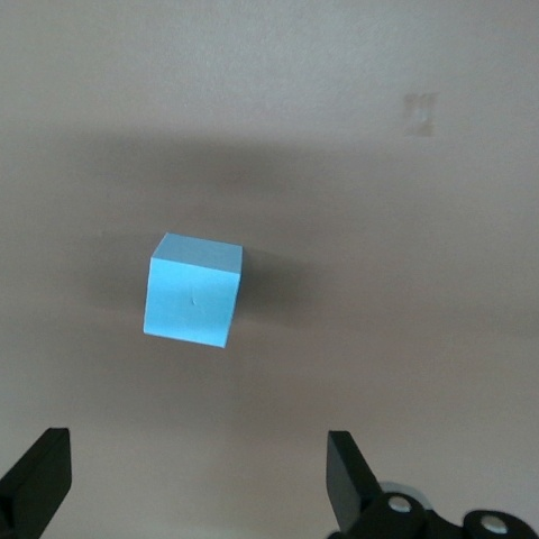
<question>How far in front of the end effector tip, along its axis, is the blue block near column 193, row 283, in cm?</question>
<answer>14.5cm</answer>
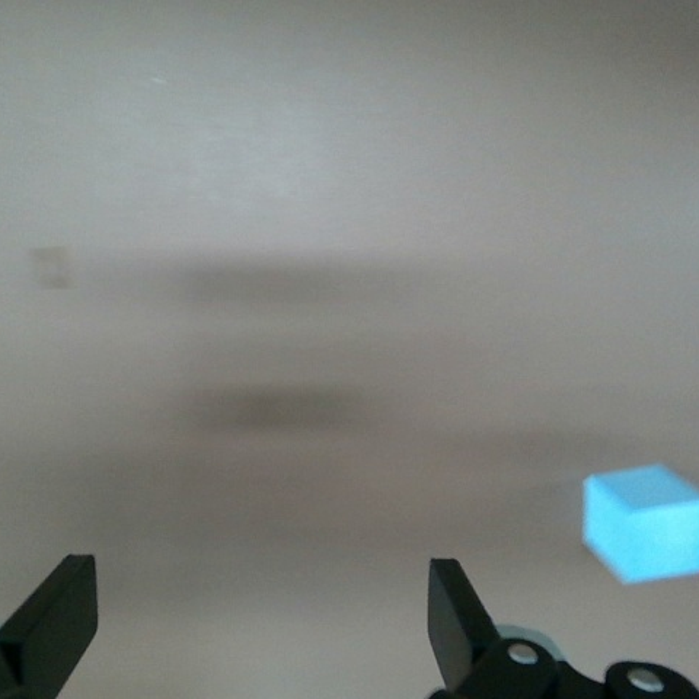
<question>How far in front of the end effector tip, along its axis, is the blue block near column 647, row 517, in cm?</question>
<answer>24.7cm</answer>
